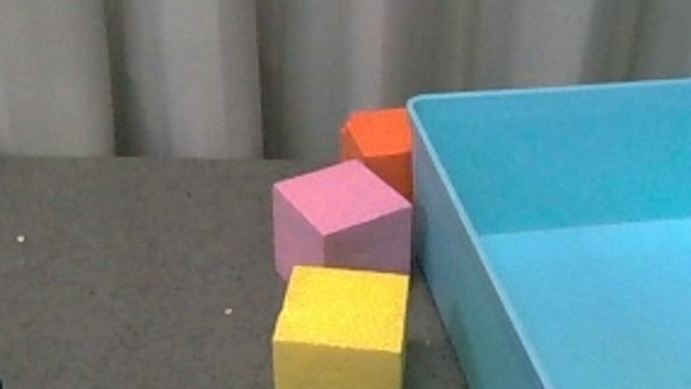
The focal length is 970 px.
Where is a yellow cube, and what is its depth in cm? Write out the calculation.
Position in the image: (337, 346)
Edges: (273, 352), (403, 360)
Apparent span = sqrt((403 - 273)**2 + (360 - 352)**2) = 130 px
True span ~ 6.0 cm
Distance from the camera = focal length * true span / apparent span = 970 * 6.0 / 130 = 44.8 cm
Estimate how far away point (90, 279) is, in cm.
59.3
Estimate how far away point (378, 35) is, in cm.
68.3
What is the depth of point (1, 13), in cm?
66.1
